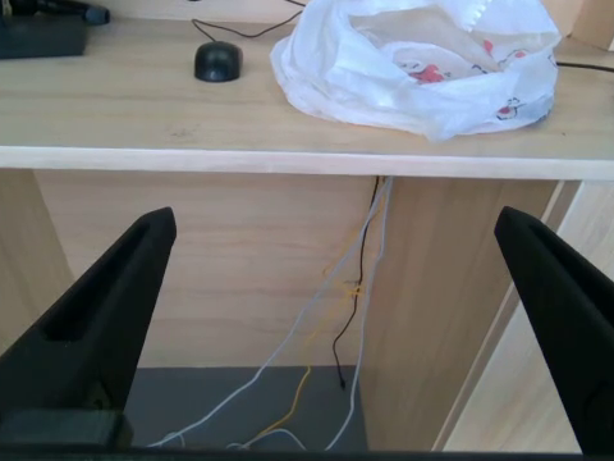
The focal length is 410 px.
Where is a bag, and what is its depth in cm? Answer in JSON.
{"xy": [431, 68], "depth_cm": 47.5}
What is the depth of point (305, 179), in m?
0.829
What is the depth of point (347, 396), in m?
1.123
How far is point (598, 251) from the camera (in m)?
0.406
